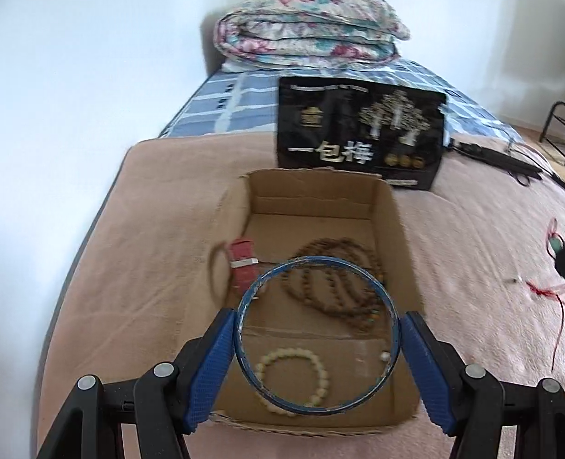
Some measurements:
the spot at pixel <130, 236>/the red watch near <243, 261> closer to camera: the red watch near <243, 261>
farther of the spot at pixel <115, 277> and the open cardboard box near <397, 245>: the spot at pixel <115, 277>
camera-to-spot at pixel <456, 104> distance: 754 mm
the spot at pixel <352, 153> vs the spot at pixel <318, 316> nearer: the spot at pixel <318, 316>
